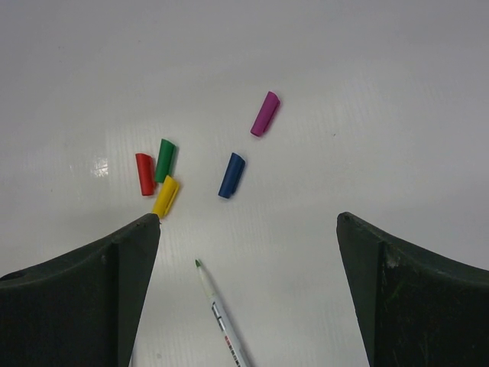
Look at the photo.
**Question:** If the photo is trimmed a little at a time from the bottom, which of the blue cap @ <237, 164> or the purple cap @ <270, 105> gets cut off first?
**Answer:** The blue cap

**Question:** To slide the purple cap @ <270, 105> away from the yellow cap @ <170, 187>, which way should I push it, left or right, from the camera's view?
**Answer:** Right

**Question:** To look directly at the yellow cap @ <170, 187>, should a person sharing the camera's viewpoint turn left or right?
**Answer:** Left

